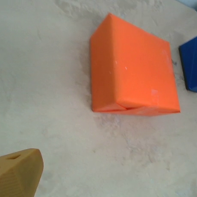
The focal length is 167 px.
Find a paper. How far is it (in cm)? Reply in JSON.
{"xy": [132, 73], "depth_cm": 25.6}
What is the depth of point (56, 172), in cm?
22.1
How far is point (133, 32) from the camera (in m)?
0.289
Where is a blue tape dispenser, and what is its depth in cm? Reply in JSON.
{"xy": [196, 64], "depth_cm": 47.6}
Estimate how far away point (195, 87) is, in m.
0.474
